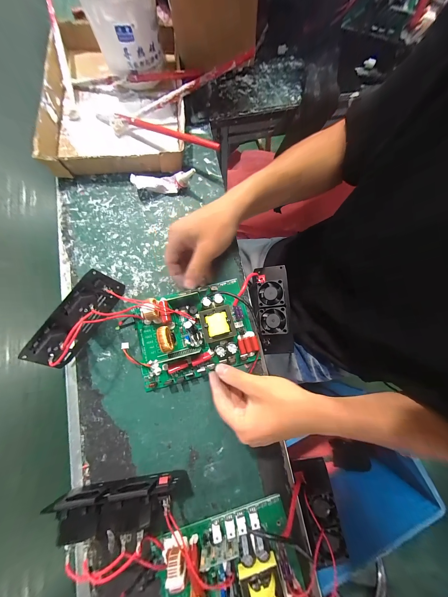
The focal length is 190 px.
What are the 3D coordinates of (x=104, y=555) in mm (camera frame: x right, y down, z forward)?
(-147, 316, 234)

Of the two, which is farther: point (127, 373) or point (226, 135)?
point (226, 135)

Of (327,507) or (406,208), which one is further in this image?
(406,208)

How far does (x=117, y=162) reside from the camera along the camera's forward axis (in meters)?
0.313

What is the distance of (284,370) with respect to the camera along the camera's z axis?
0.430m

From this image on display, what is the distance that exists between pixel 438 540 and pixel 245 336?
1669mm

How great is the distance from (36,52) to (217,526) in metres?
1.183

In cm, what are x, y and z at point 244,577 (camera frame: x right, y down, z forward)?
(2.3, 30.9, 21.1)

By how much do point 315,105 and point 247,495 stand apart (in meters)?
0.653

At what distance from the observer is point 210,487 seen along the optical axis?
0.253 m

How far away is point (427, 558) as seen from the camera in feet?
2.946

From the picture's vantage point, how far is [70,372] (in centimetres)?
27.8

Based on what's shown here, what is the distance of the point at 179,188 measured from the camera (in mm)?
327

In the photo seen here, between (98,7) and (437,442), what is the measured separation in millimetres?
721

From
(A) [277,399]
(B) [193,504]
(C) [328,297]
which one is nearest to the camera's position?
(A) [277,399]

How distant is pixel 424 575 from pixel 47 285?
2.272 metres

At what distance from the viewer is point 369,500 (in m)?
0.617

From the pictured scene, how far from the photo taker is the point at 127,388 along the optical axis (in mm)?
273

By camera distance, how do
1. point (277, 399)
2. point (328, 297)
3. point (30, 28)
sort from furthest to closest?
point (30, 28) > point (328, 297) > point (277, 399)

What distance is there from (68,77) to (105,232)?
330 mm

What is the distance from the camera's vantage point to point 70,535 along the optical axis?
0.638 ft

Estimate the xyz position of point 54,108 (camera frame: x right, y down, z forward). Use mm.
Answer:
(-308, -345, 346)
